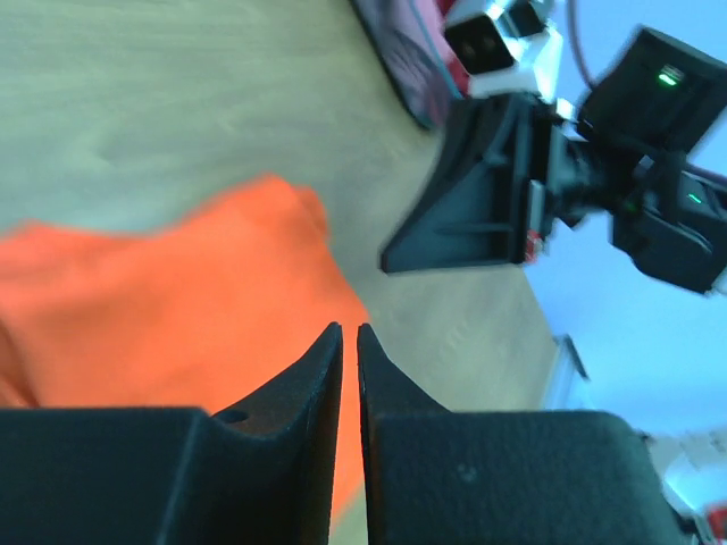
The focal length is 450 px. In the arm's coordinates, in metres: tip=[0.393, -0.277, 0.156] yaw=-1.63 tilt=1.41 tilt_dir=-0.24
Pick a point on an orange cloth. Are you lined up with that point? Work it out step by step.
Orange cloth: at (190, 312)
Going straight down, the gripper lands at: (160, 386)
Error right in the image ≈ 0.008 m
Error up in the image ≈ 0.044 m
Image right, in the arm's axes = (cos(yaw), sin(yaw)) = (cos(-1.63), sin(-1.63)) = (-0.059, -0.998)
Image up, in the arm's axes = (-sin(yaw), cos(yaw)) = (0.998, -0.059)
Move = error right · image right + error up · image up = 0.008 · (-0.059, -0.998) + 0.044 · (0.998, -0.059) = (0.043, -0.011) m
New position = tip + move = (0.393, -0.277) + (0.043, -0.011) = (0.436, -0.288) m
Distance to move = √(0.043² + (-0.011)²) = 0.044 m
Lined up (within 0.02 m)? 0.044 ≥ 0.02, so no
